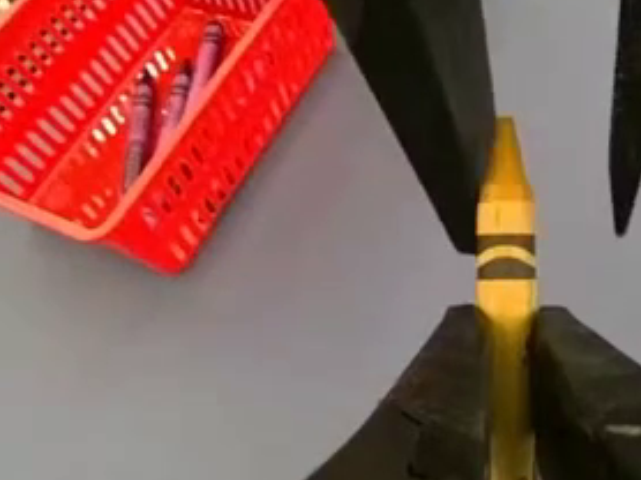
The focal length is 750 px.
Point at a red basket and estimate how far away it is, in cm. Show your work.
Position in the image: (14, 135)
Edge pixels: (20, 0), (256, 157)
Apparent size = sqrt((256 - 20)**2 + (157 - 0)**2) = 283 px
Real size ~ 11.3 cm
Distance from the camera = focal length * real size / apparent size = 750 * 11.3 / 283 = 29.9 cm
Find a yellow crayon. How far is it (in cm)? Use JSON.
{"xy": [508, 204], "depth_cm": 10.7}
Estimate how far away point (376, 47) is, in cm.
10.1
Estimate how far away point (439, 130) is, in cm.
10.5
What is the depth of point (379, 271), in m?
0.271
